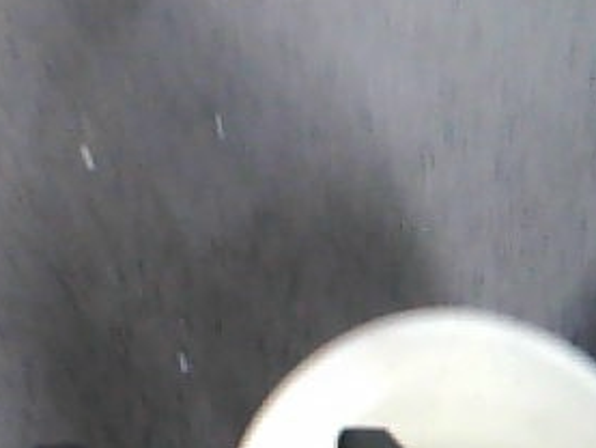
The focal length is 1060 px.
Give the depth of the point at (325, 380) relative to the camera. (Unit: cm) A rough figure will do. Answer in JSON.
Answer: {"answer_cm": 22}
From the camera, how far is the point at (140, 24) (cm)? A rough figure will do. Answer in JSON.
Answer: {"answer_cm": 39}
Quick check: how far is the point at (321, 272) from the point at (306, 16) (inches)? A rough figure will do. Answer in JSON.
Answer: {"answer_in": 4}
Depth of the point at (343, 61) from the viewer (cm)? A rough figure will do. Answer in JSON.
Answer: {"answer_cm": 38}
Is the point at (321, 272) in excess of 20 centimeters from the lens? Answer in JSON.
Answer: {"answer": true}
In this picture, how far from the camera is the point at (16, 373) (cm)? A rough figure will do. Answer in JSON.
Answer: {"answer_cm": 35}
